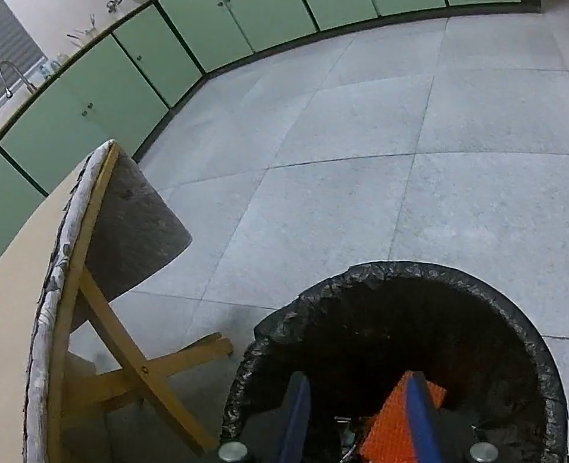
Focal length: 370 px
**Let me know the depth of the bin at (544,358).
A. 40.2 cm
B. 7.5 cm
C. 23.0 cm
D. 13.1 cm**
C

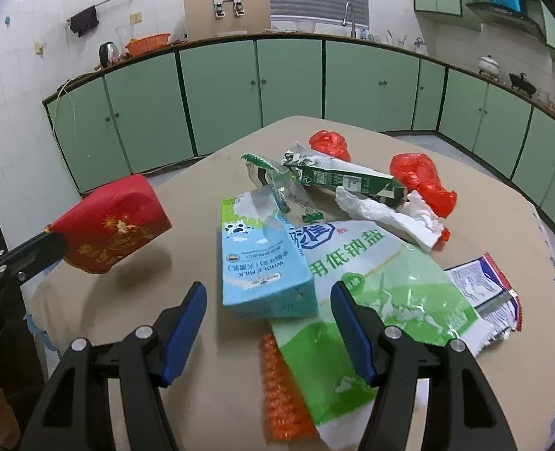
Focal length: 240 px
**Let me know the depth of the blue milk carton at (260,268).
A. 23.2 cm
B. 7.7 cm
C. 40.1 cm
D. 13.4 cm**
D

